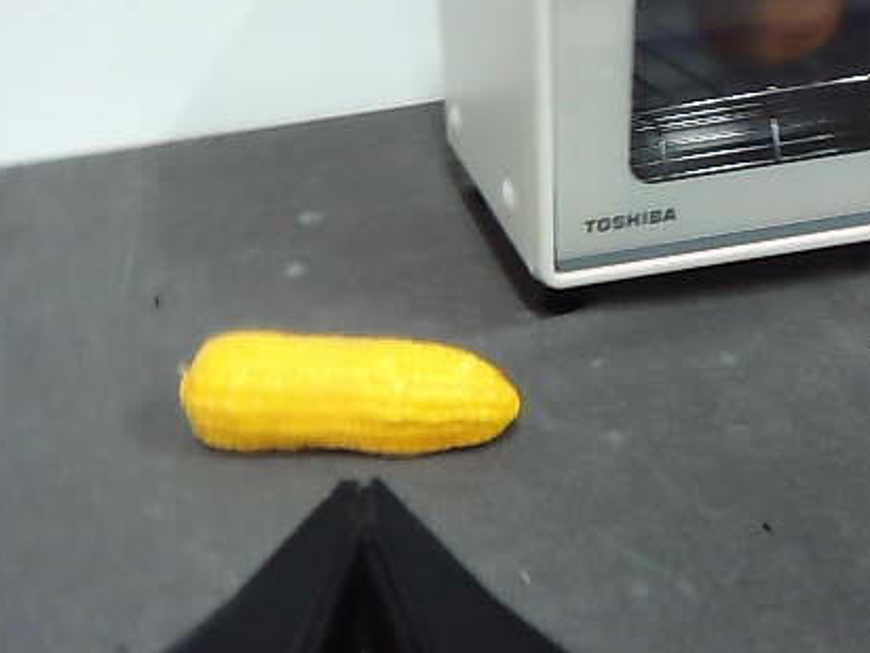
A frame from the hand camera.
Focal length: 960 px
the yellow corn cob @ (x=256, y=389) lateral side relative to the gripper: left
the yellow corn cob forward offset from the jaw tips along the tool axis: 234 mm
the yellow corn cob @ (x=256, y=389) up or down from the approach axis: down
